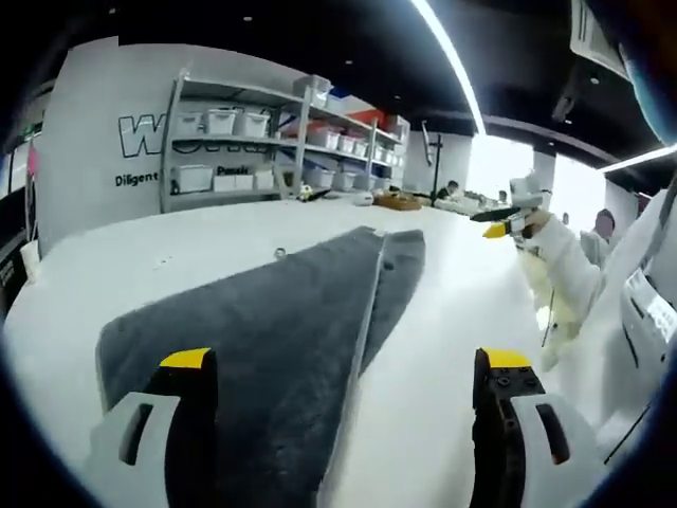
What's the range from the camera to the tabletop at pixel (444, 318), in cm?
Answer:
Roughly 28.3 centimeters.
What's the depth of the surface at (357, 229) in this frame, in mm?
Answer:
Roughly 684 millimeters.
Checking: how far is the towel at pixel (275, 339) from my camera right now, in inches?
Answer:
Roughly 8.2 inches.
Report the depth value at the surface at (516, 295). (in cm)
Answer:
Roughly 35.5 centimeters.
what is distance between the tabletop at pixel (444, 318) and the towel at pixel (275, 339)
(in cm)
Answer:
Roughly 22.4 centimeters.
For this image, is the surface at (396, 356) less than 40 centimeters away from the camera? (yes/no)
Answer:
Yes.
